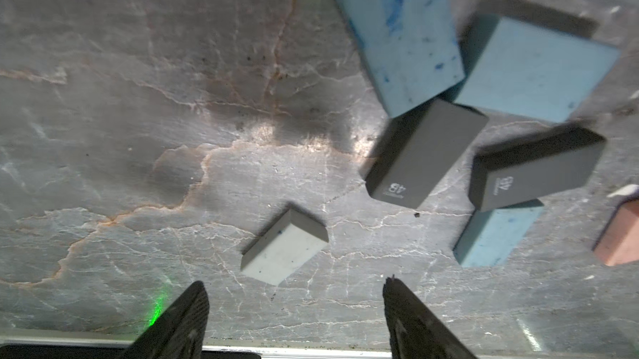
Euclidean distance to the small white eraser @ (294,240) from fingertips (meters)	0.025
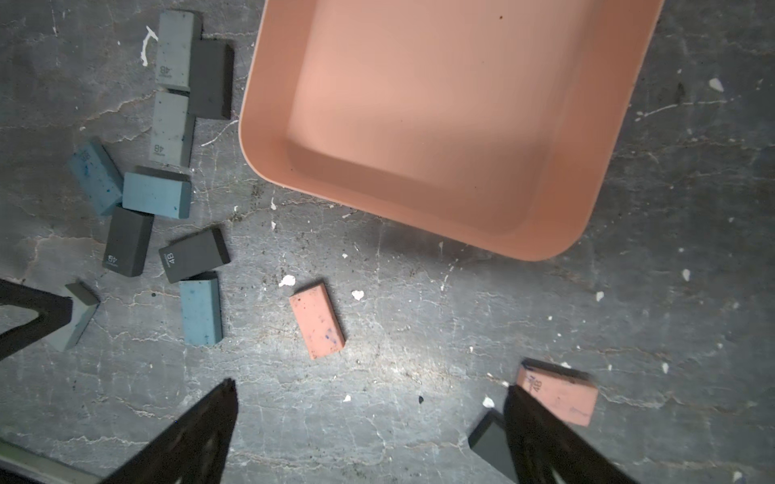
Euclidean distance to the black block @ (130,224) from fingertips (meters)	0.210
